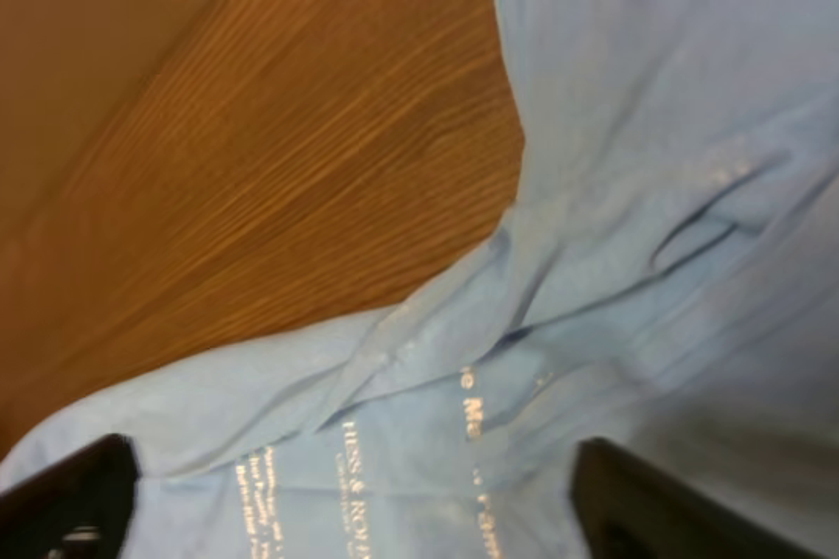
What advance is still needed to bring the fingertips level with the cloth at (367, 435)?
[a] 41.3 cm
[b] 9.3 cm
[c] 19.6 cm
[b] 9.3 cm

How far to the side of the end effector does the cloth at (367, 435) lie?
0.5 cm to the right

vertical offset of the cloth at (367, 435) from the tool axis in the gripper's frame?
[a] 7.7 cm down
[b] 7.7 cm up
[a] 7.7 cm down

